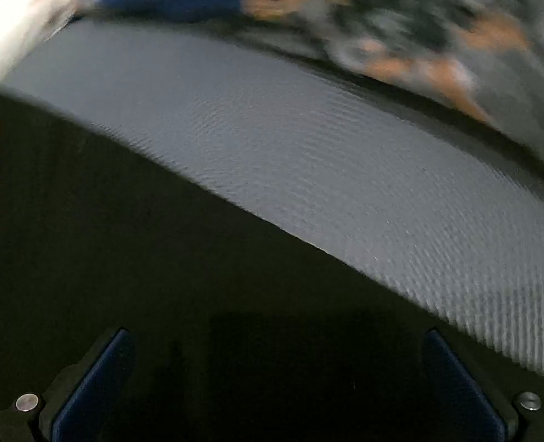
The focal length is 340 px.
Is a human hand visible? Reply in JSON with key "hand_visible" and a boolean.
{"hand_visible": false}
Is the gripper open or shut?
The gripper is open, with its fingers apart.
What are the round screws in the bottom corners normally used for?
Fastening parts together
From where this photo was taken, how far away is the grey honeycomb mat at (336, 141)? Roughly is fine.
approximately 19 cm
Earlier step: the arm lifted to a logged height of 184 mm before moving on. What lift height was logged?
184 mm
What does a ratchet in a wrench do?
It lets the wrench turn a fastener one way while swinging back freely the other way.
